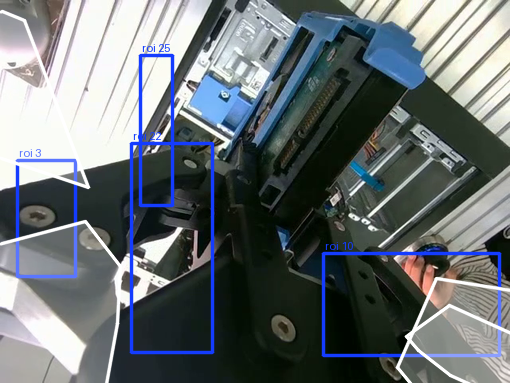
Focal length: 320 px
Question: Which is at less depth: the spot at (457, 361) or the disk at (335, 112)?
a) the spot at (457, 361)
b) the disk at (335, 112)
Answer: a)

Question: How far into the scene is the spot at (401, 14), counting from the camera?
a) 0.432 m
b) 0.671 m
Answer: a)

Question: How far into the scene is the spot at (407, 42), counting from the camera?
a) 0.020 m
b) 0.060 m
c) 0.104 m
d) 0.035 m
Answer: c)

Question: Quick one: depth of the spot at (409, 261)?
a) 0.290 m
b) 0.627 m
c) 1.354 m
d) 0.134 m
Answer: b)

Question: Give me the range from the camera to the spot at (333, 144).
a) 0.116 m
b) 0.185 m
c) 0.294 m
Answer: a)

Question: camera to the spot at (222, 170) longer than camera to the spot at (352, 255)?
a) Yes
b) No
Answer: a)

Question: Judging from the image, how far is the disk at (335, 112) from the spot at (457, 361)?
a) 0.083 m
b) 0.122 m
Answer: a)

